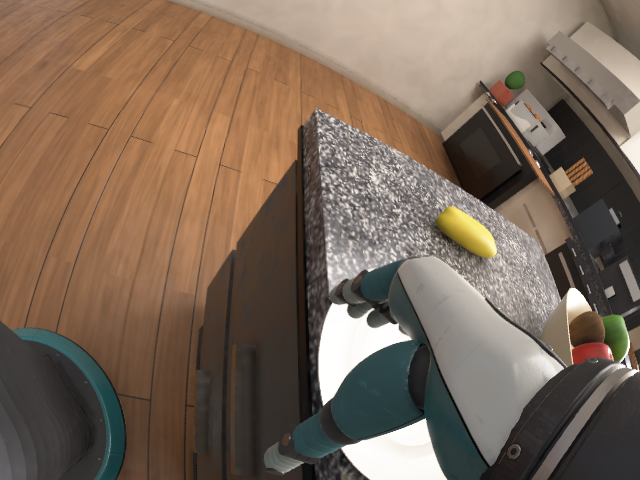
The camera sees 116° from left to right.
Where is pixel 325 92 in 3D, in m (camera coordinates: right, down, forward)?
(0.052, -1.387, 2.750)

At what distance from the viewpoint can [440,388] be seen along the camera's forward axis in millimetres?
73

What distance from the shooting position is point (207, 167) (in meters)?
1.560

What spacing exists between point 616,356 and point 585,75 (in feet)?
9.515

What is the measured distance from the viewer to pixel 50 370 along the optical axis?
1.677 ft

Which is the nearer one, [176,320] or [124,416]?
[124,416]

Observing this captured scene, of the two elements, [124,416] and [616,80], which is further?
[616,80]

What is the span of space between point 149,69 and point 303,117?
1.202 meters

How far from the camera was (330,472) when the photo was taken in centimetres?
26.9

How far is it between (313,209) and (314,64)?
10.236 ft

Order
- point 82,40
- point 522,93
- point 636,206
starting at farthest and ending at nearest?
point 522,93 → point 636,206 → point 82,40

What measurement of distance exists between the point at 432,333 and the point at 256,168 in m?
1.763

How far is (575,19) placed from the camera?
2276mm

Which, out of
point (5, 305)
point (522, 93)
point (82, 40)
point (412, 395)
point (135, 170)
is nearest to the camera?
point (412, 395)

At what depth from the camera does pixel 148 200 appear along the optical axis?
1279 millimetres

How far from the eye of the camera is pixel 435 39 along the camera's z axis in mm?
2849

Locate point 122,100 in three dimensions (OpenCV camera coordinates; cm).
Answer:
(-113.3, -80.0, 144.4)

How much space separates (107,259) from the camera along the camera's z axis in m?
1.052

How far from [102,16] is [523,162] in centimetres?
397.9

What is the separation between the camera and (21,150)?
97.2cm

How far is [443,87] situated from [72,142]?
3.796m

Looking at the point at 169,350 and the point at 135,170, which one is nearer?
the point at 169,350

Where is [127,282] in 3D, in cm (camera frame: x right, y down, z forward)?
(-74.6, 16.5, 106.1)
